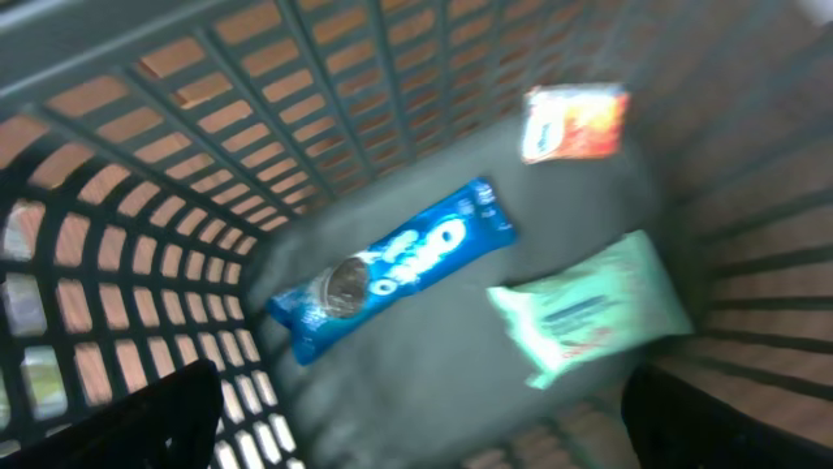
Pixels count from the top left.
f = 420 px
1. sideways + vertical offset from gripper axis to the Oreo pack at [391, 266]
22 mm left, 97 mm down
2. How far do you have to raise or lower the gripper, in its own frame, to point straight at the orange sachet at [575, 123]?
3 mm up
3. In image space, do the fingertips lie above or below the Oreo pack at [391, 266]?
Below
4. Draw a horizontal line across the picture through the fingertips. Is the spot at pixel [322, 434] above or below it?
Below
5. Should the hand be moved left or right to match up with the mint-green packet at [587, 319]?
Right
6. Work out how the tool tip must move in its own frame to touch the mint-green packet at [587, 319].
127 mm right, 125 mm down, 187 mm forward
